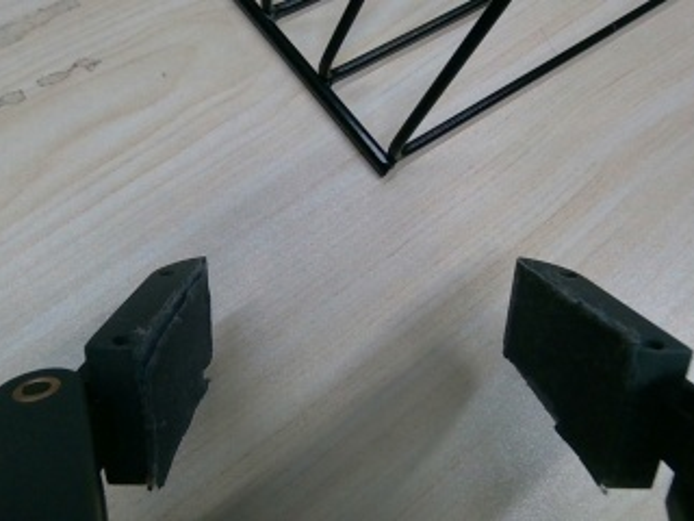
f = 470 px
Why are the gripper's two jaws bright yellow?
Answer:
The gripper's jaws are not yellow; they are black.
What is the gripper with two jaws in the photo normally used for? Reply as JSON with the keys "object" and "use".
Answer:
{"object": "gripper", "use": "grasping and holding objects"}
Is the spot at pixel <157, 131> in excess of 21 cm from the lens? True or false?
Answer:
False
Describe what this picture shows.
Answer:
Two dark gripper jaws are held open above a pale wood-grain surface, with part of a black wire frame visible at the top.
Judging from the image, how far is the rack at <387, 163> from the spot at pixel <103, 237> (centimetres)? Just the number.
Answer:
7.9
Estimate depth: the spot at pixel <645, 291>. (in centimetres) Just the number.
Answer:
13.1
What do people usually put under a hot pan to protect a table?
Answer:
A trivet
